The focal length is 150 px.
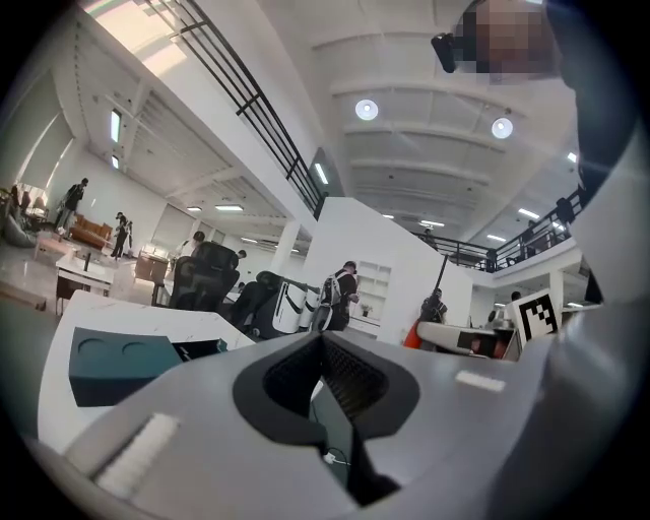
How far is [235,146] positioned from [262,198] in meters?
1.653

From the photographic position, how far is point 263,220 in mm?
4320

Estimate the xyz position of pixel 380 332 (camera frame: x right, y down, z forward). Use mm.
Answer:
(1195, 1563, 2797)

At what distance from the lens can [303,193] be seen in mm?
3722

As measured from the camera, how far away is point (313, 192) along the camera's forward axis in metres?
4.127

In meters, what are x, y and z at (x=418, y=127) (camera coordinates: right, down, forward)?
(2.765, -3.637, 3.134)

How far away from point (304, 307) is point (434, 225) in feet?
24.818

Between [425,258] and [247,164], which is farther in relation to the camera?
[425,258]

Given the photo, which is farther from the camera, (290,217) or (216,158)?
(290,217)

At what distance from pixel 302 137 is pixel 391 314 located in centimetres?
456.7

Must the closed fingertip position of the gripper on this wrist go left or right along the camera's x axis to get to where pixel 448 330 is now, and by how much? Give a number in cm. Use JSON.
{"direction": "right", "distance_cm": 14.3}

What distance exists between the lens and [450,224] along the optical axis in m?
6.116

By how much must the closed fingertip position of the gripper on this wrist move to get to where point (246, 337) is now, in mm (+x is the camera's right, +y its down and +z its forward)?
(-365, 339, 527)

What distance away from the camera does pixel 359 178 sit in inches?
239.16

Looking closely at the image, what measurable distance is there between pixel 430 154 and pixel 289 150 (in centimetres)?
435.7

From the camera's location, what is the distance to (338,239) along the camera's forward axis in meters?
3.836

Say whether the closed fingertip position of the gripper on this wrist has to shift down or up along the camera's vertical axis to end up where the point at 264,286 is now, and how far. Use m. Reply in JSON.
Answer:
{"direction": "down", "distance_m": 0.273}

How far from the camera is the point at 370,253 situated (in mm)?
3447

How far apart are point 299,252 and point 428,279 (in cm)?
439.2

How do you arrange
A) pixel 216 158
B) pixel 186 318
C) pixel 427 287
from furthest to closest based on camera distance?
pixel 427 287
pixel 216 158
pixel 186 318

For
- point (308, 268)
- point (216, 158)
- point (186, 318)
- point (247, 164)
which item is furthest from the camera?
point (308, 268)

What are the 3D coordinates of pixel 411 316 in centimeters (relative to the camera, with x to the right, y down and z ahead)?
(185.3, 124.7, 275.0)

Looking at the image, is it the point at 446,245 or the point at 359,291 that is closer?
the point at 359,291

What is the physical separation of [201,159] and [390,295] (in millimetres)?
4685

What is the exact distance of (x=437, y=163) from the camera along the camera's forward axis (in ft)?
13.017

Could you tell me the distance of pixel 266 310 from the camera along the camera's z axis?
2.351m

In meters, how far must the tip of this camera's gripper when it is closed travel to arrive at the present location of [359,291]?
3.288
